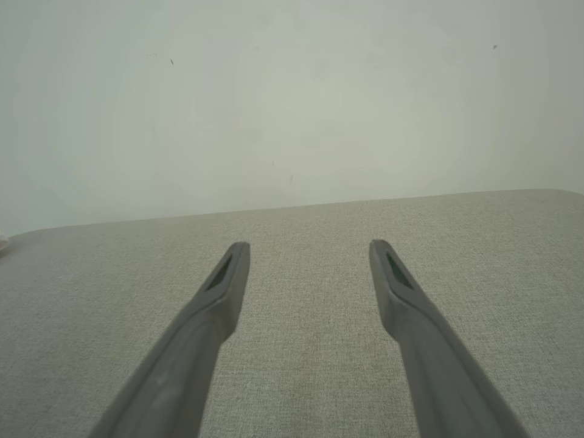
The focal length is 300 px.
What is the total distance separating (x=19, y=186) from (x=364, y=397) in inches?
37.45

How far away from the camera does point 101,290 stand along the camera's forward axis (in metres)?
0.333

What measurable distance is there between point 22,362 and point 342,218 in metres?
0.364

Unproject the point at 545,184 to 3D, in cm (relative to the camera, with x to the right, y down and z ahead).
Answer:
(52.0, -7.3, 55.7)

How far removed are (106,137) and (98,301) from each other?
0.494 metres

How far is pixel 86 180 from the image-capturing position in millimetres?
738

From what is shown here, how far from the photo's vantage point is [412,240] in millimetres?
324

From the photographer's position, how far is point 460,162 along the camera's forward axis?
574 mm

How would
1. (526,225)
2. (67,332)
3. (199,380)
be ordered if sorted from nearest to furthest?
(199,380) < (67,332) < (526,225)

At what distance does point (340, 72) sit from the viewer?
21.83 inches

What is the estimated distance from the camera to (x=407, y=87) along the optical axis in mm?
543

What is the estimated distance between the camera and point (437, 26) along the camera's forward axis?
49.9 centimetres

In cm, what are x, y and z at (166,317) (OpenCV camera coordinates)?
(-11.4, 9.0, 27.5)

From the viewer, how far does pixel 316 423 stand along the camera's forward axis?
172 mm

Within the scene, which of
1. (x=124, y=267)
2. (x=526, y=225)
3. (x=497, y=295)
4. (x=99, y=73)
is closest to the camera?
(x=497, y=295)

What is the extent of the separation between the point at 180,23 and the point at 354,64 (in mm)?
320

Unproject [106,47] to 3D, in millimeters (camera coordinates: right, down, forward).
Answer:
(-351, -325, 611)

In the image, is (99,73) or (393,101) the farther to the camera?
(99,73)

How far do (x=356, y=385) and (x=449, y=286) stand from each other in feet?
0.413

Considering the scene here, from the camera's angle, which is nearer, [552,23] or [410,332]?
[410,332]

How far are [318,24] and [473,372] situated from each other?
0.602 metres

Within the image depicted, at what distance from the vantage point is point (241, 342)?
234 mm

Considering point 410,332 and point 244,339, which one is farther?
point 244,339
